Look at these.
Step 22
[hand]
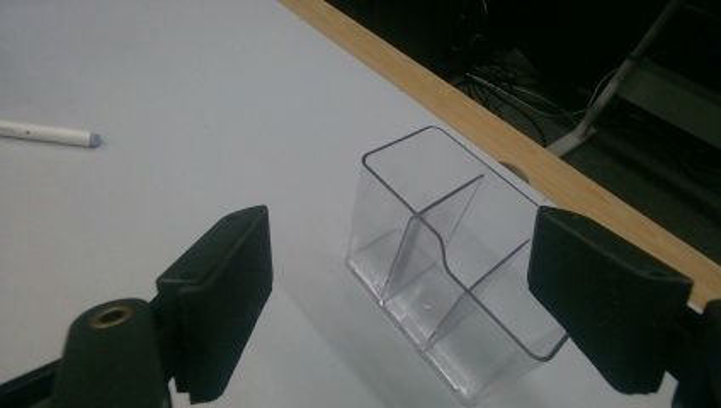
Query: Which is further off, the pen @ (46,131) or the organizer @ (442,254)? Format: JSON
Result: {"estimate": "pen"}
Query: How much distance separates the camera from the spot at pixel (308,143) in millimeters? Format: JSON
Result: {"estimate_mm": 350}
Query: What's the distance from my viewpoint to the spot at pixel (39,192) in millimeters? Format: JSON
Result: {"estimate_mm": 270}
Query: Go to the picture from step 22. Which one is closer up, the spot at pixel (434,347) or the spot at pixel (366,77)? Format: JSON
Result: {"estimate": "spot at pixel (434,347)"}
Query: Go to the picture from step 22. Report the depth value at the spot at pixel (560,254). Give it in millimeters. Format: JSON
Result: {"estimate_mm": 84}
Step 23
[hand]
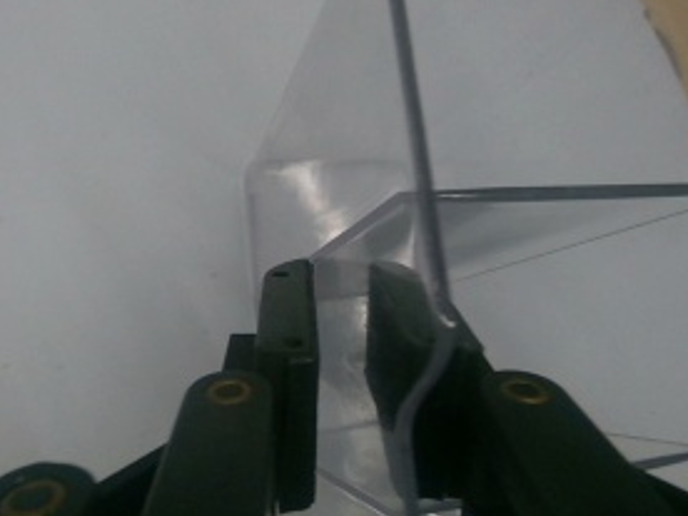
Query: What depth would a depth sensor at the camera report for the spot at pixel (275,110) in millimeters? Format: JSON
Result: {"estimate_mm": 173}
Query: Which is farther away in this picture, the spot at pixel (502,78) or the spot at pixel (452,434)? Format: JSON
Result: {"estimate": "spot at pixel (502,78)"}
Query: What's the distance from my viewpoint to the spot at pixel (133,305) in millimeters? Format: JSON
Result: {"estimate_mm": 144}
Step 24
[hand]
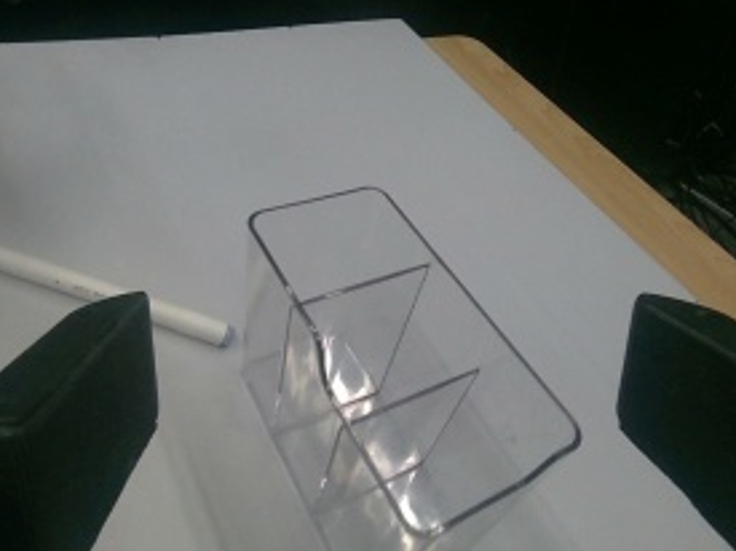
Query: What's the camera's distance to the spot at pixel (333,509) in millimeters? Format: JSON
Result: {"estimate_mm": 222}
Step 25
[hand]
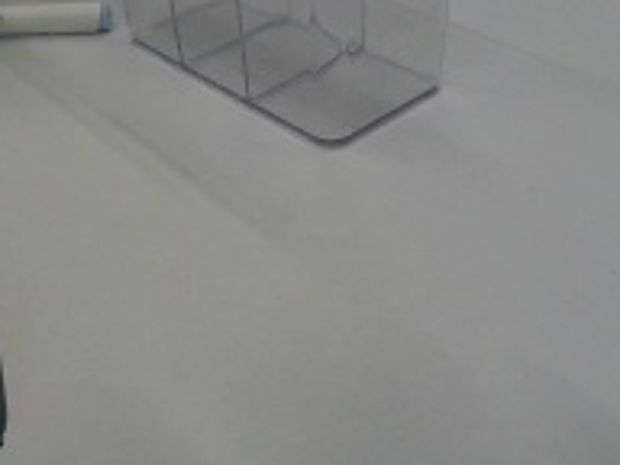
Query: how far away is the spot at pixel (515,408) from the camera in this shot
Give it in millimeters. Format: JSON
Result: {"estimate_mm": 155}
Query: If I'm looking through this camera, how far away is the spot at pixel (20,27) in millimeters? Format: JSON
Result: {"estimate_mm": 302}
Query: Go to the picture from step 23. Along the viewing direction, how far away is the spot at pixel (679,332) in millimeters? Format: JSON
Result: {"estimate_mm": 220}
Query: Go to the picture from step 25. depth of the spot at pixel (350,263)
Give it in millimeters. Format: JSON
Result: {"estimate_mm": 192}
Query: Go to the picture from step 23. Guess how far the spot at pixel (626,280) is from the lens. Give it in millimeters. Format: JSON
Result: {"estimate_mm": 215}
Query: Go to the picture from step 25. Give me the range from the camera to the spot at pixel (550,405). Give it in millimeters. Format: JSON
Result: {"estimate_mm": 156}
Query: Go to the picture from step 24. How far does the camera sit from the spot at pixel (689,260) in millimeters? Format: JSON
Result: {"estimate_mm": 456}
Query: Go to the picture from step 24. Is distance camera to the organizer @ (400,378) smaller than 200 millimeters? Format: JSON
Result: {"estimate": false}
